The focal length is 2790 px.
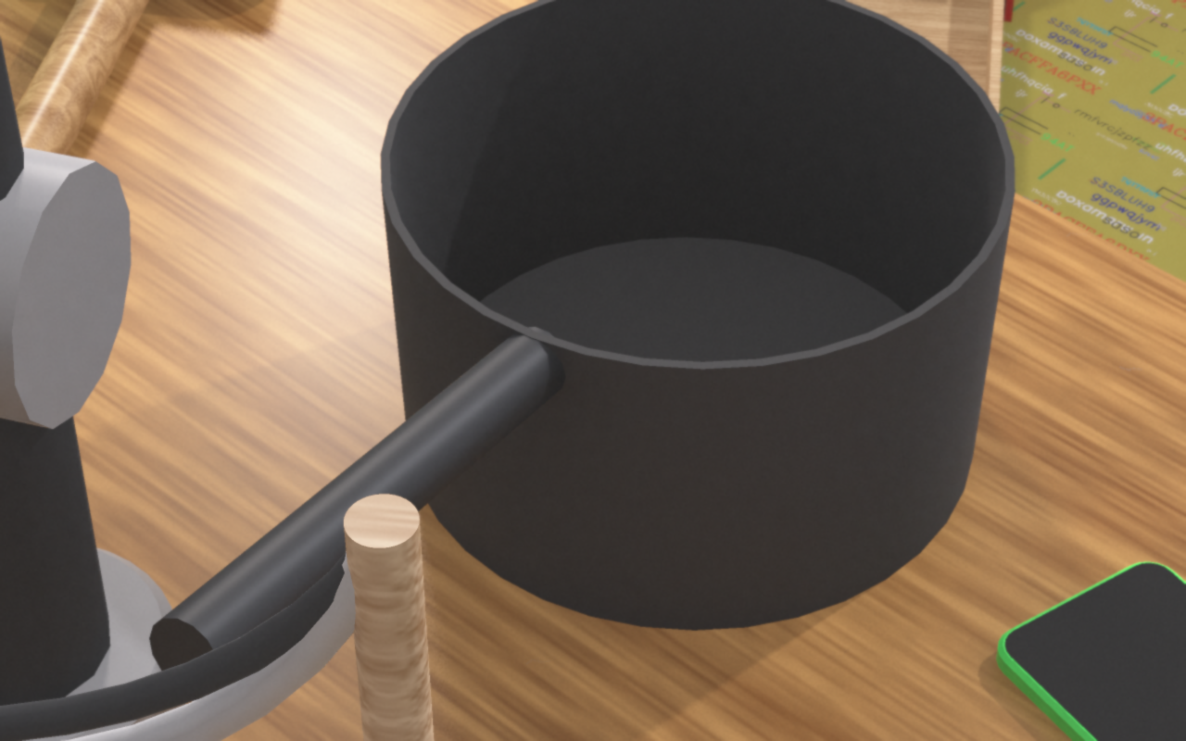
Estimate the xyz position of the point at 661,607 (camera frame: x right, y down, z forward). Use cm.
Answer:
(2.1, 7.5, 88.1)

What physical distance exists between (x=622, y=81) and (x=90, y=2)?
24.6 centimetres

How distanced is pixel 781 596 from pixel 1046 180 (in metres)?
1.329

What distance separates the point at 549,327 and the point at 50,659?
0.819 feet

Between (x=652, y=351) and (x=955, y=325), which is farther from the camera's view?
(x=652, y=351)

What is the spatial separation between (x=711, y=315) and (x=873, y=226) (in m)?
0.065

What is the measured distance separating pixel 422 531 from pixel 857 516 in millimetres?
147

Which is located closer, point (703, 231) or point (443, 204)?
point (443, 204)

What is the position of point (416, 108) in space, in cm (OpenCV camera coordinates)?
(-5.8, -8.5, 91.2)

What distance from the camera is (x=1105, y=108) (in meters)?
2.227

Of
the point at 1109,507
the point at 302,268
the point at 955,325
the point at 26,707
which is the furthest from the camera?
the point at 302,268

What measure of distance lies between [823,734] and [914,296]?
195 millimetres

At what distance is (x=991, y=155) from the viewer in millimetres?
899

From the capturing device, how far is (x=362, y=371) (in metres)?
0.978

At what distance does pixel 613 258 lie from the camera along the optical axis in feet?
3.335

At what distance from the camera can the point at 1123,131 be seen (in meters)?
2.204

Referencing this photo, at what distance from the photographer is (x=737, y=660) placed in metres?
0.877

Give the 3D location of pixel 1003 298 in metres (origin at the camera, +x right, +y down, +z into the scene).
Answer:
(0.148, -0.026, 1.005)

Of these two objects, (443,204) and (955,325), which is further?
(443,204)

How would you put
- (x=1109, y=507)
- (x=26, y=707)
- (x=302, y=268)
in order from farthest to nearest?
(x=302, y=268) → (x=1109, y=507) → (x=26, y=707)

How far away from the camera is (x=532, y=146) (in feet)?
3.206

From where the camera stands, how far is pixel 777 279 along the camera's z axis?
1.008 metres

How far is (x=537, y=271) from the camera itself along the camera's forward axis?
1011mm
